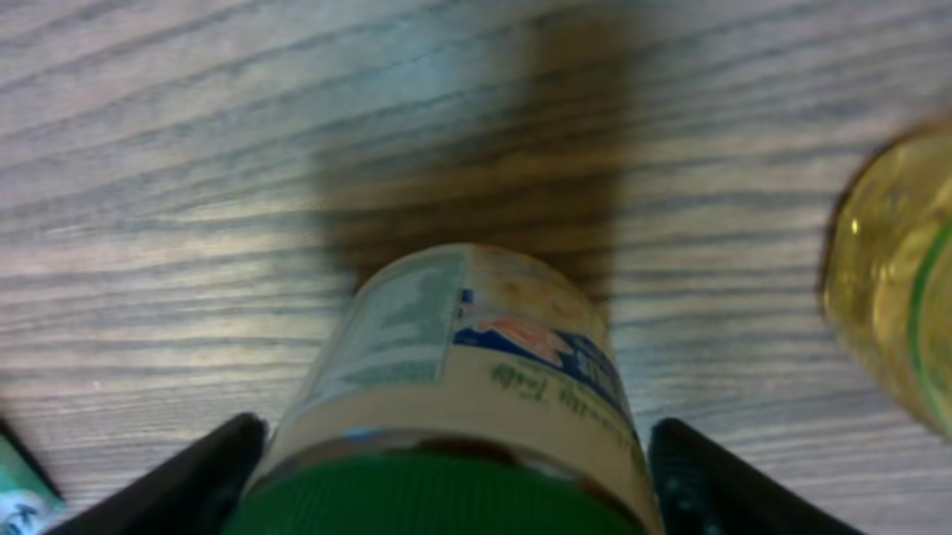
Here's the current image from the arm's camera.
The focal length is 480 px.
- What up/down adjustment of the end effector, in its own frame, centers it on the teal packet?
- down by 7.7 cm
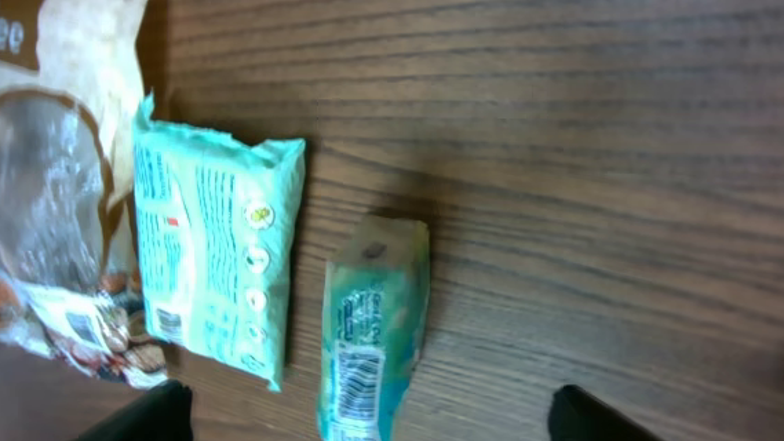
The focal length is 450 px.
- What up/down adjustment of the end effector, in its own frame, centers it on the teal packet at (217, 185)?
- up by 2.1 cm
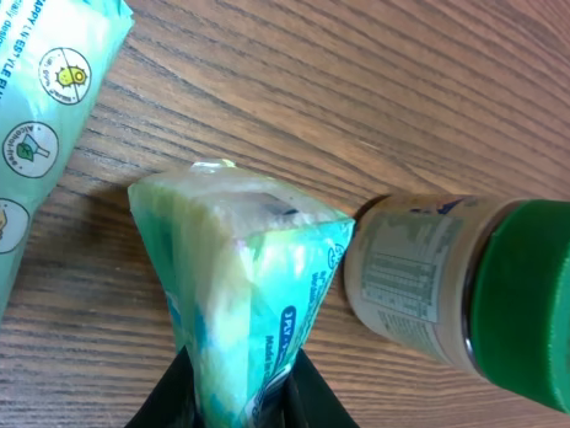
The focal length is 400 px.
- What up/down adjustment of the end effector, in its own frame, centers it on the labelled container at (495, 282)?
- up by 0.5 cm
